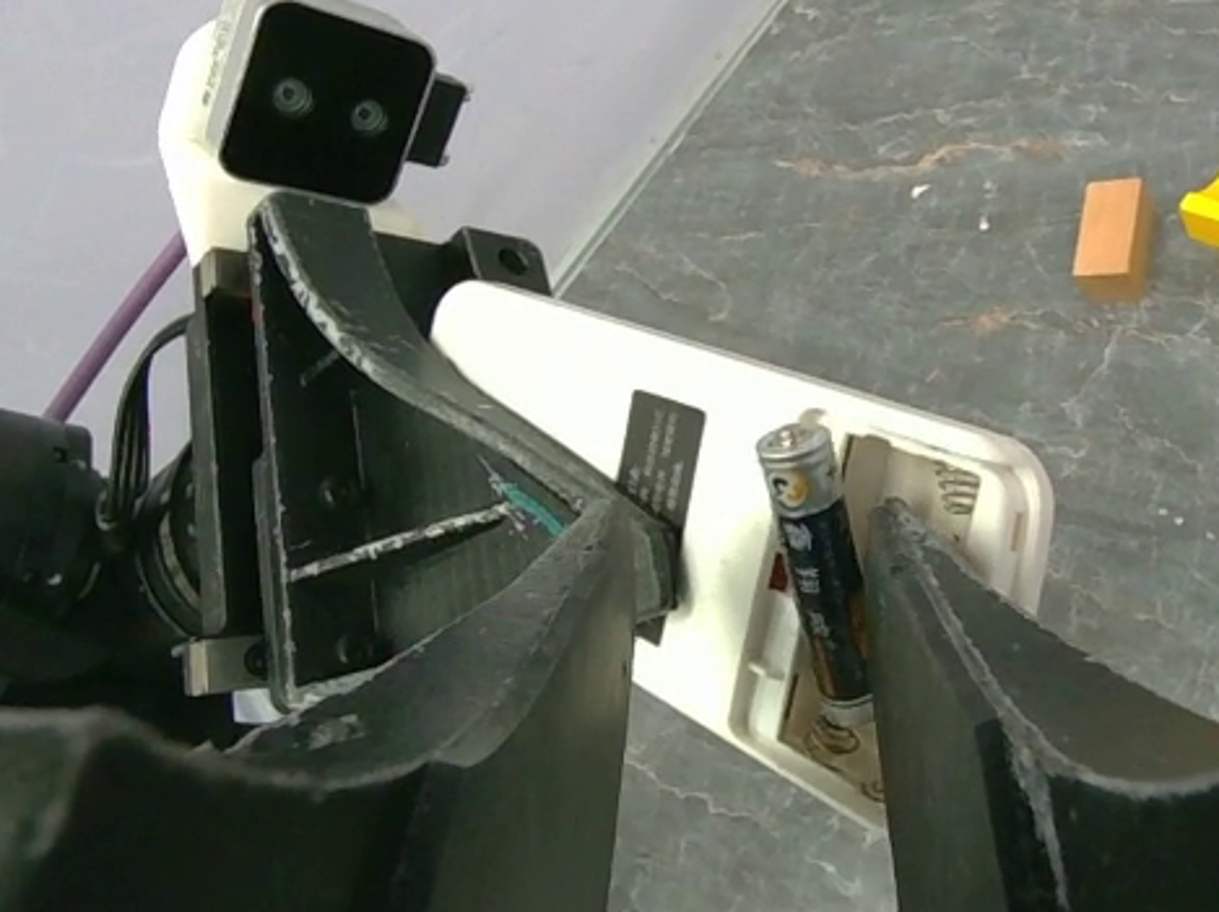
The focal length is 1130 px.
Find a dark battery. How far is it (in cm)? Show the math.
Pixel: (796, 448)
Opposite edges: (789, 424), (865, 721)
Span in the image = √((865 − 789)² + (721 − 424)²) = 307 px
True span ≈ 4.1 cm
Distance = focal length × true span / span in the image = 1130 × 4.1 / 307 = 15.1 cm
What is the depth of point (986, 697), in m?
0.083
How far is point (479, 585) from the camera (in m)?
0.189
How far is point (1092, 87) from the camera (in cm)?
56.6
